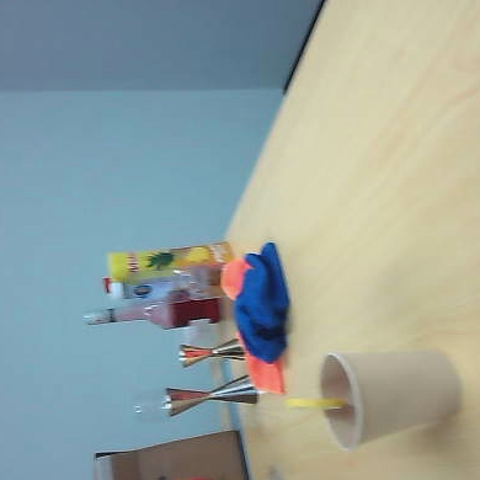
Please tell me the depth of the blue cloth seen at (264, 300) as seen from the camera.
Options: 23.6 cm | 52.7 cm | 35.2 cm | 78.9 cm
78.9 cm
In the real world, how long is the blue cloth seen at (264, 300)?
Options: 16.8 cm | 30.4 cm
16.8 cm
